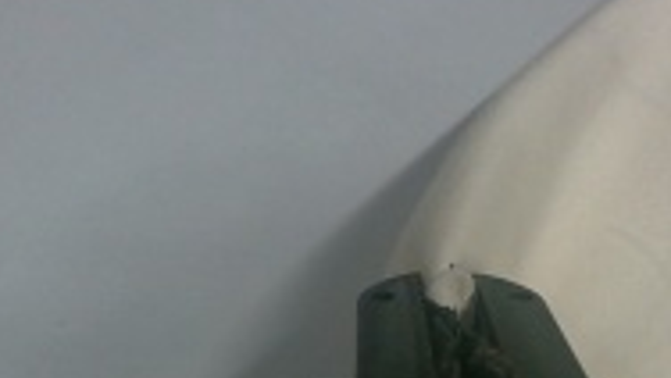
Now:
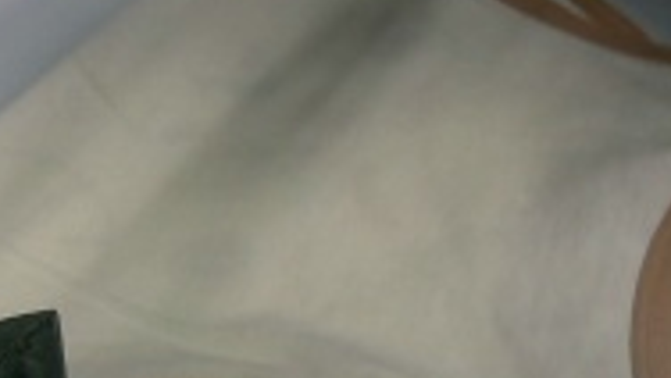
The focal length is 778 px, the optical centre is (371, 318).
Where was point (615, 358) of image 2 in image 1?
out of view
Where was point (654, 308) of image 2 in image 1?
out of view
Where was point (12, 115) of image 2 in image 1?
[550, 80]
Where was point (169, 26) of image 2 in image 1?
out of view
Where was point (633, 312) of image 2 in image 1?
out of view
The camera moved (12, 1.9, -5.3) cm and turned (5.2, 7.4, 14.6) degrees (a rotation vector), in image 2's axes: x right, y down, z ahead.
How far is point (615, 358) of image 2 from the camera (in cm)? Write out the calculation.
In image 1: out of view, so can't triangulate
Depth ~ 20.5 cm
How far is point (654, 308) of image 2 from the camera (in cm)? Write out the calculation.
In image 1: out of view, so can't triangulate
Depth ~ 21.1 cm
